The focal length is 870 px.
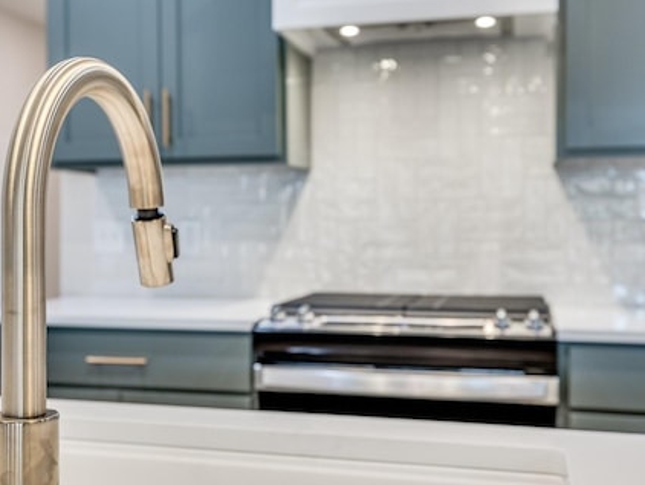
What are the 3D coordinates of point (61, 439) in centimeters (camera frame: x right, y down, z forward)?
(-37, 28, 120)

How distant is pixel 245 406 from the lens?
257 centimetres

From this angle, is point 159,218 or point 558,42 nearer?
point 159,218

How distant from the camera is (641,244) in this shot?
2948mm

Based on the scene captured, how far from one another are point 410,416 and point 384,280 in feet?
2.51

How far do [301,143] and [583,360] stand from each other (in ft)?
4.11

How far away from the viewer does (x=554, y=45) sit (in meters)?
3.00

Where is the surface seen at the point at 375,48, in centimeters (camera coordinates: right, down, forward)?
(19, -70, 313)

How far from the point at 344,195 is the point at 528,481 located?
7.13ft

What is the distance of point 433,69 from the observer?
3087 millimetres

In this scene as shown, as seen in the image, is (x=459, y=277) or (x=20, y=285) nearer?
(x=20, y=285)

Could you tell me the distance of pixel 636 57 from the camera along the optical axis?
259 centimetres

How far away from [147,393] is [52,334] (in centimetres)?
37

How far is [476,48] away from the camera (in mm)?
3047

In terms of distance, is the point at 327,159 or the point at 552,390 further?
the point at 327,159

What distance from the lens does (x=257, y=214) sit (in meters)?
3.23

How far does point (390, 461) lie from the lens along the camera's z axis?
43.6 inches

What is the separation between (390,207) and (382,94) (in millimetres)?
408

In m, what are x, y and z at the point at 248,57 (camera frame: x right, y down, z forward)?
(-0.24, -0.61, 2.83)

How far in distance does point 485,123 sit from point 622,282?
2.31ft

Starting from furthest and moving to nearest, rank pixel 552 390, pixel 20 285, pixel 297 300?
1. pixel 297 300
2. pixel 552 390
3. pixel 20 285

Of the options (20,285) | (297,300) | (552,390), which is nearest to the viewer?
(20,285)

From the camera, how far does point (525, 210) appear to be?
9.95ft
